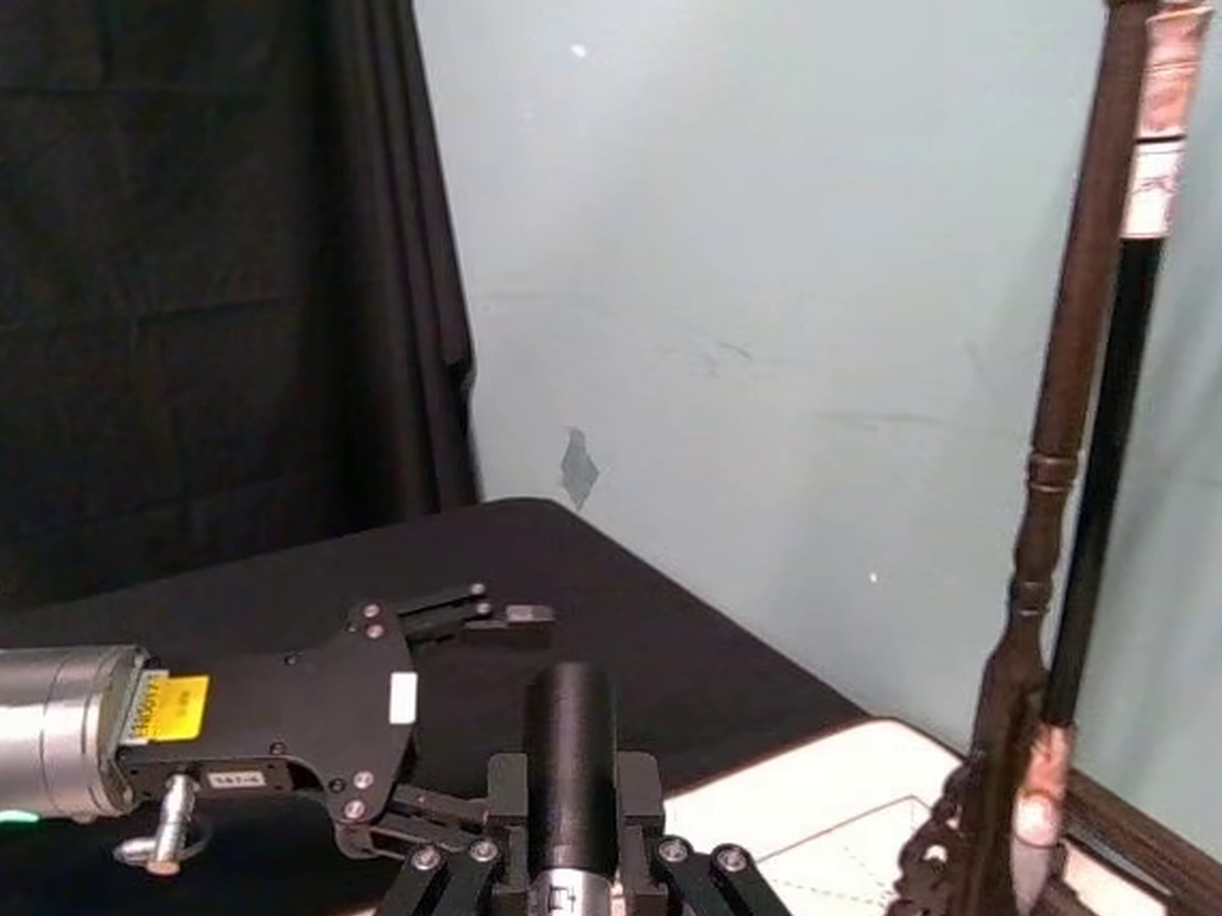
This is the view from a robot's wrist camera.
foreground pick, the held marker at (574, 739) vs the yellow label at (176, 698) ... the held marker
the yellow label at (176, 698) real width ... 0.022 m
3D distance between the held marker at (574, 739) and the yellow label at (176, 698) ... 0.184 m
